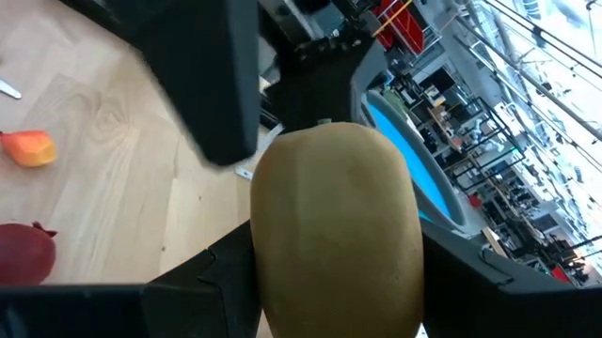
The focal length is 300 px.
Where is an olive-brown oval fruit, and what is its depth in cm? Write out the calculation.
Pixel: (337, 238)
Endpoints: (252, 230), (419, 230)
Apparent size = 419 − 252 = 167 px
True size ≈ 4.0 cm
Depth = focal length × true size / apparent size = 300 × 4.0 / 167 = 7.2 cm
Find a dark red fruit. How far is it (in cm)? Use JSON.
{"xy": [28, 249], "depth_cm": 19.0}
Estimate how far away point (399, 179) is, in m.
0.068
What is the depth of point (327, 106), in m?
0.133
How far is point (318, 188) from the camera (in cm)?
6.8
